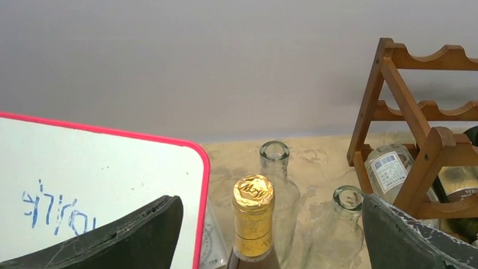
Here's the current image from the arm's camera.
finger-to-wine rack at (x=448, y=150) gap ... 271 mm
